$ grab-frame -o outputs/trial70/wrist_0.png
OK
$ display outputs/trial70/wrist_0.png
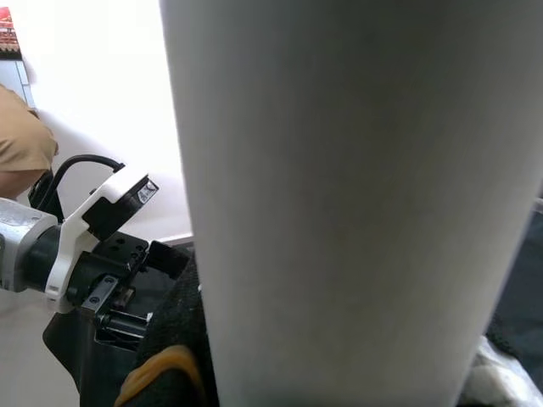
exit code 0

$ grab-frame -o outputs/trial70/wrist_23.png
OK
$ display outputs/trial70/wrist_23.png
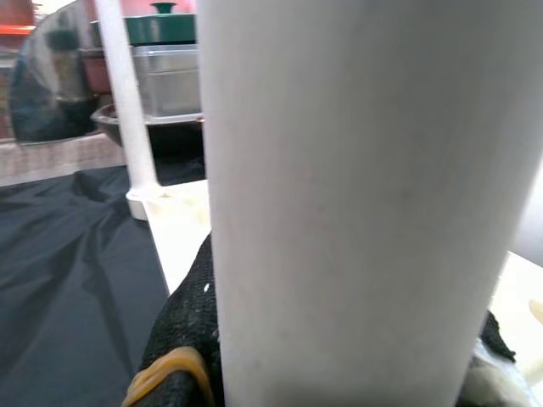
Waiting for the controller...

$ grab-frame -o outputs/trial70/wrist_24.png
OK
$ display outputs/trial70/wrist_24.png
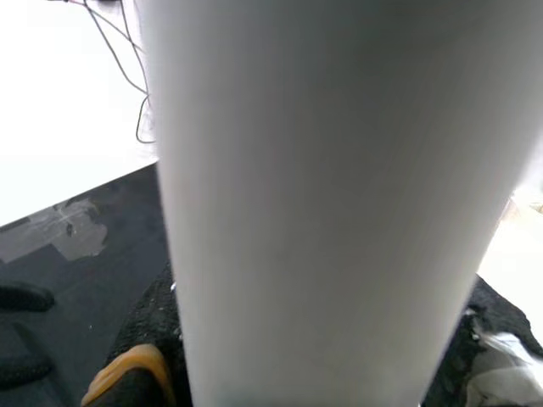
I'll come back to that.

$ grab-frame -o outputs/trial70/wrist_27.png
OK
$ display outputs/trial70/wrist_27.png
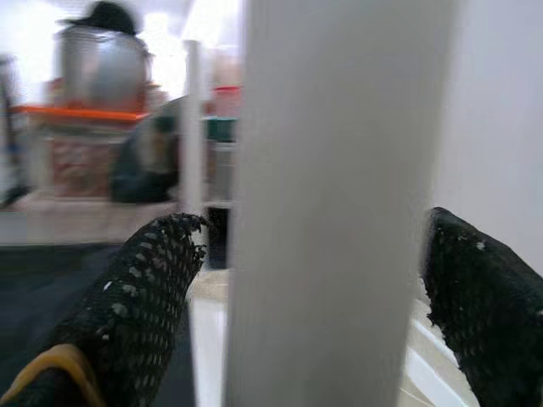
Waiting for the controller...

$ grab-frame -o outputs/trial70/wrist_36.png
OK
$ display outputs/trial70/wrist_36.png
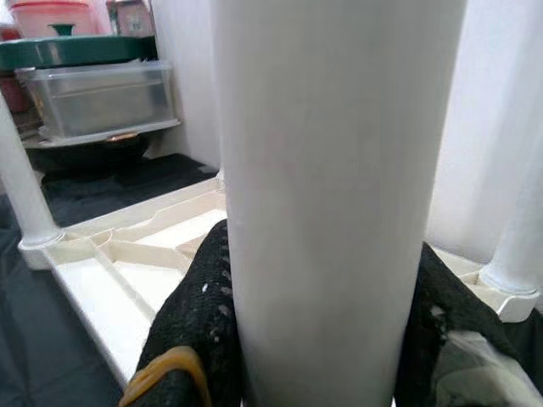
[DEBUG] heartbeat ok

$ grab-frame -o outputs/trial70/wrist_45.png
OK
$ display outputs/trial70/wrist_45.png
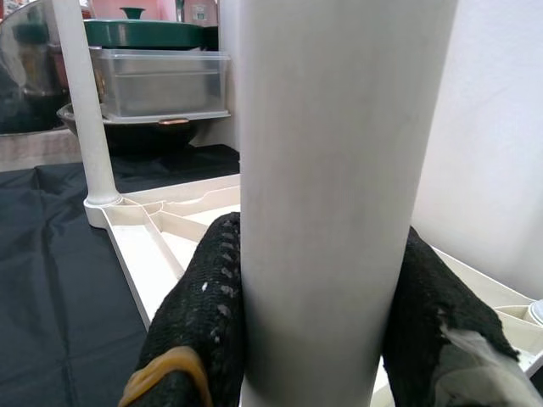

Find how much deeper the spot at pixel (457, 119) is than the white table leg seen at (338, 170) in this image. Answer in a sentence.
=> From the camera, the spot at pixel (457, 119) is more distant than the white table leg seen at (338, 170) by 31.4 cm.
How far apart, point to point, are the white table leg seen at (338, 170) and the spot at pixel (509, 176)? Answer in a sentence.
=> The direct distance between the white table leg seen at (338, 170) and the spot at pixel (509, 176) works out to 36.0 cm.
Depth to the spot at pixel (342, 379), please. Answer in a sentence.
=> Judging by eye, the spot at pixel (342, 379) is 6.7 cm from the camera.
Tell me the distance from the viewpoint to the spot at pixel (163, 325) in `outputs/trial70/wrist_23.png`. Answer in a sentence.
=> Judging by eye, the spot at pixel (163, 325) in `outputs/trial70/wrist_23.png` is 6.5 cm from the camera.
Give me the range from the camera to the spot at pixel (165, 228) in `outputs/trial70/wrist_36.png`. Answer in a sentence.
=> The camera is separated from the spot at pixel (165, 228) in `outputs/trial70/wrist_36.png` by 40.2 cm.
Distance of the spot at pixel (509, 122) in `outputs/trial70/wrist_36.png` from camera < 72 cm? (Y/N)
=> Y
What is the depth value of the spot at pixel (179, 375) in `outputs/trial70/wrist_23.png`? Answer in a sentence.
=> The distance from the camera to the spot at pixel (179, 375) in `outputs/trial70/wrist_23.png` is 6.0 cm.
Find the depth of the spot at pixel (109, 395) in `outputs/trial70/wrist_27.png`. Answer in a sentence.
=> The spot at pixel (109, 395) in `outputs/trial70/wrist_27.png` appears at a camera distance of 5.7 cm.
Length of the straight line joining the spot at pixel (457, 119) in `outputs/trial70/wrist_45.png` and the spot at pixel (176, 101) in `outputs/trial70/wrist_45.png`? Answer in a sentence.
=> The straight-line distance between the spot at pixel (457, 119) in `outputs/trial70/wrist_45.png` and the spot at pixel (176, 101) in `outputs/trial70/wrist_45.png` is 47.6 cm.
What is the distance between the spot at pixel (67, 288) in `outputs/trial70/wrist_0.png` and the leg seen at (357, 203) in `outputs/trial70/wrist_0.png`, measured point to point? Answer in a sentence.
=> The estimated distance from the leg seen at (357, 203) in `outputs/trial70/wrist_0.png` to the spot at pixel (67, 288) in `outputs/trial70/wrist_0.png` is 22.7 cm.
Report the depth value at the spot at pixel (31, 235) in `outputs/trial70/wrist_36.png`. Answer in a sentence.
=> The photo places the spot at pixel (31, 235) in `outputs/trial70/wrist_36.png` at a depth of 35.4 cm.
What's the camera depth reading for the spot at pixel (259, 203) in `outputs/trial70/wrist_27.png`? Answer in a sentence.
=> Judging by eye, the spot at pixel (259, 203) in `outputs/trial70/wrist_27.png` is 6.4 cm from the camera.
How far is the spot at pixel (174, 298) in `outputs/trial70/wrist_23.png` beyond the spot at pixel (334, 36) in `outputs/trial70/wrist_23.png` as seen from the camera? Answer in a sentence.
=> With the spot at pixel (334, 36) in `outputs/trial70/wrist_23.png` set to zero depth, the spot at pixel (174, 298) in `outputs/trial70/wrist_23.png` sits at 2.7 cm.
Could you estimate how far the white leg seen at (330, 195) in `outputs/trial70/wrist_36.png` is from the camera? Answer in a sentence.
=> The estimated depth of the white leg seen at (330, 195) in `outputs/trial70/wrist_36.png` from the camera is 5.2 cm.
